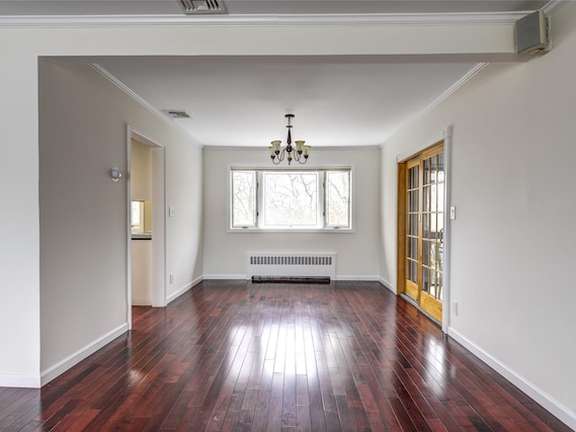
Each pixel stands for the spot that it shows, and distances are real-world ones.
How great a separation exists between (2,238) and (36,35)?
1.42 metres

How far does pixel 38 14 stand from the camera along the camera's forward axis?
2.55 meters

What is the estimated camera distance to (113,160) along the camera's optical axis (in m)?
3.64

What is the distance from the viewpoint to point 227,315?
15.0 feet

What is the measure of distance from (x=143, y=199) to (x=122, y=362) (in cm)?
275

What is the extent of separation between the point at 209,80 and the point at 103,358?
103 inches

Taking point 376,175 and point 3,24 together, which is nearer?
point 3,24

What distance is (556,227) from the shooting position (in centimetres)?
236

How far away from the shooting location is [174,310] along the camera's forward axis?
4.81 meters

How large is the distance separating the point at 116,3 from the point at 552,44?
2730mm

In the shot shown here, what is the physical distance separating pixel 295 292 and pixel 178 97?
331 centimetres

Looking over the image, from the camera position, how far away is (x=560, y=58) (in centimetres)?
233

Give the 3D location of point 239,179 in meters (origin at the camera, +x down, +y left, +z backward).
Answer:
(-0.68, 0.91, -7.13)

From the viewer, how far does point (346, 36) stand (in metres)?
2.58

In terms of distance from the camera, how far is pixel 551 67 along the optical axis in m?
2.42

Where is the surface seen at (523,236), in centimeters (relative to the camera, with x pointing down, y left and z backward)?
(14, -164, -269)

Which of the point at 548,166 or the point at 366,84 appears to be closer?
the point at 548,166

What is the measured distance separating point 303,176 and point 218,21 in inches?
185

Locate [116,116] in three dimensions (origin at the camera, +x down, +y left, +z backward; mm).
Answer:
(-968, 1669, -3710)

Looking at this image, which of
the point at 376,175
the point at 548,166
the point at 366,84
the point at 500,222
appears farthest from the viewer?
the point at 376,175

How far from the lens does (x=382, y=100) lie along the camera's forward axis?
425 cm

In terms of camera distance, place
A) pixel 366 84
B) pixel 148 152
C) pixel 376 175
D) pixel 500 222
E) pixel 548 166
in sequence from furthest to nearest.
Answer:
pixel 376 175, pixel 148 152, pixel 366 84, pixel 500 222, pixel 548 166

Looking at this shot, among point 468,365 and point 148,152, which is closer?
point 468,365
